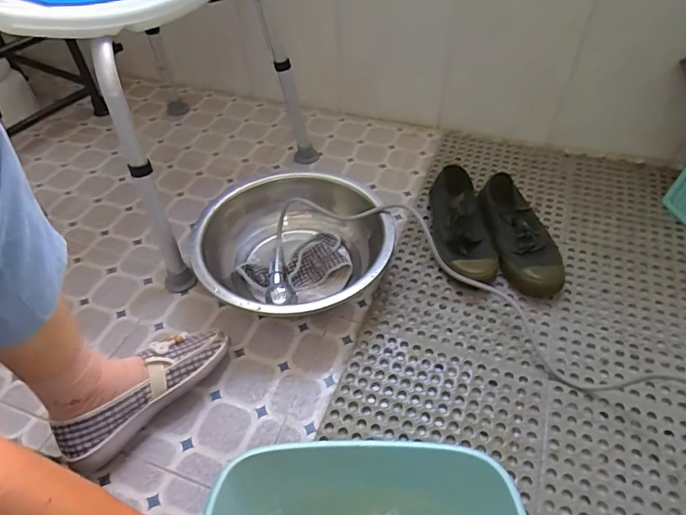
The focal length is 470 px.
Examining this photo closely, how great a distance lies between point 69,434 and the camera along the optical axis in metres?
0.583

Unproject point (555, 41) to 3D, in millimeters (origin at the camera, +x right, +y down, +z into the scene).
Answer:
(465, -474, 1041)

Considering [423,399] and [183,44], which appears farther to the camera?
[183,44]

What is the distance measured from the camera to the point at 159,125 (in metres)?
1.209

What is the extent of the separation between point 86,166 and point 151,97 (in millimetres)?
316

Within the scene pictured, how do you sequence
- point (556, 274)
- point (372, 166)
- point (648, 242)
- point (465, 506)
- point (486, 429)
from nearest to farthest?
point (465, 506), point (486, 429), point (556, 274), point (648, 242), point (372, 166)

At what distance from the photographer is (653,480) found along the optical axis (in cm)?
59.2

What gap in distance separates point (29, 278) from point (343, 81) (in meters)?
0.944

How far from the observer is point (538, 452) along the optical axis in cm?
62.0

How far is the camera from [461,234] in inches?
31.61

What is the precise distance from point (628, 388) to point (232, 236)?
0.671m

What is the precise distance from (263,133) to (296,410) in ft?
2.416

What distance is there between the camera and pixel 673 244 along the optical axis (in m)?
0.876

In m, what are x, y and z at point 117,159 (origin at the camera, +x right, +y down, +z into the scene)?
(-0.523, -0.226, 1.100)

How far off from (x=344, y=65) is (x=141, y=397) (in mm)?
900

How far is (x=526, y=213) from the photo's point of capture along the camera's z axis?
2.863ft

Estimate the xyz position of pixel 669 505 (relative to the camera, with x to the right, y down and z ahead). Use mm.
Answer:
(394, 299, 573)

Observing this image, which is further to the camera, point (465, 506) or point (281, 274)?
point (281, 274)

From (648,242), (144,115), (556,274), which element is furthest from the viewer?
(144,115)

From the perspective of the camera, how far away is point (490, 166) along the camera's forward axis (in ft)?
3.444

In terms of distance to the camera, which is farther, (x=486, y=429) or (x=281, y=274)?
(x=281, y=274)

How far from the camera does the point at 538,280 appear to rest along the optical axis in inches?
30.39

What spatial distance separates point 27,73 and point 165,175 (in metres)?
0.679
